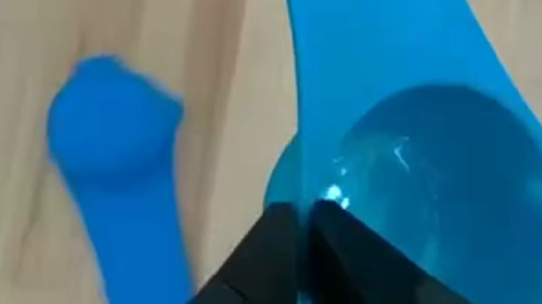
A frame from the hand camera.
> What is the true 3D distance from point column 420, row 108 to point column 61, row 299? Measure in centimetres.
17.0 centimeters
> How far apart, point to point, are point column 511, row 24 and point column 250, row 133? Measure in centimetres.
12.3 centimeters
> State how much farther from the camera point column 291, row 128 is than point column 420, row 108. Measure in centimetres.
12.6 centimeters
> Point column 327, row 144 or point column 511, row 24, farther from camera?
Point column 511, row 24
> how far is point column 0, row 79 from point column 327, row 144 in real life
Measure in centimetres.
20.3 centimeters
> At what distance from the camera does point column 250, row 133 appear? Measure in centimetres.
24.6 centimeters
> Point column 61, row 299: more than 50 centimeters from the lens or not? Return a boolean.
False
